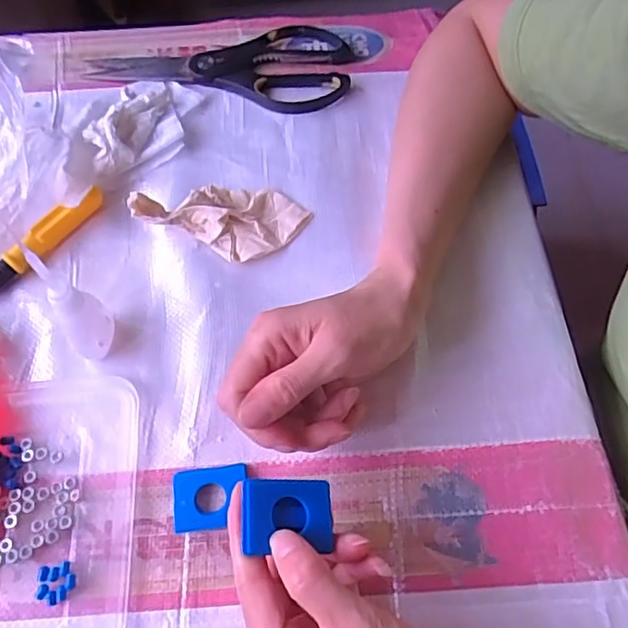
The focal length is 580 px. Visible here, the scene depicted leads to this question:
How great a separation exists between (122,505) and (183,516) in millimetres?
39

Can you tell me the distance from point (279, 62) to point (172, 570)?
0.401m

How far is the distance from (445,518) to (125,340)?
0.747 ft

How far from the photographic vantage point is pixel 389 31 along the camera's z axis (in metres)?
0.519

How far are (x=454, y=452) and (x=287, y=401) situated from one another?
4.42 inches

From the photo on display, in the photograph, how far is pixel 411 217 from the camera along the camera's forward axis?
0.354 metres

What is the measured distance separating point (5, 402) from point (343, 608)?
243 millimetres

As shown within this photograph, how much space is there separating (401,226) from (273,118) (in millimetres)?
184

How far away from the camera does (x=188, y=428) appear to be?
34.8 cm

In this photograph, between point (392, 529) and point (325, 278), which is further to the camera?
point (325, 278)

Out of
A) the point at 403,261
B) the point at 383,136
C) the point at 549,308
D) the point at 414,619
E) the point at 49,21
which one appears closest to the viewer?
the point at 414,619

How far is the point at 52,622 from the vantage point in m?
0.301

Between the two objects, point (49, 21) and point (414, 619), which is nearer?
point (414, 619)

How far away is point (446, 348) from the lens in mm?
376

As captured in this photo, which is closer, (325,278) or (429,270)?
(429,270)

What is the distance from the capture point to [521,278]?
1.289 feet

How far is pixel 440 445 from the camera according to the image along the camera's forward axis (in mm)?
338

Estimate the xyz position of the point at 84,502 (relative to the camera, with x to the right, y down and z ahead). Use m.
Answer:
(-0.131, 0.107, 0.329)

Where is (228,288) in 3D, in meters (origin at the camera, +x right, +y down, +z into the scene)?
(-0.058, -0.017, 0.392)

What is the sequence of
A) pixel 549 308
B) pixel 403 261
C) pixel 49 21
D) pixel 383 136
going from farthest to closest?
pixel 49 21, pixel 383 136, pixel 549 308, pixel 403 261

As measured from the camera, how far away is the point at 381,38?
20.37 inches

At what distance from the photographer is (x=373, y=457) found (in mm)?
336

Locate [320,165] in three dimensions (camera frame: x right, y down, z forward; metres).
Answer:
(0.005, -0.113, 0.439)
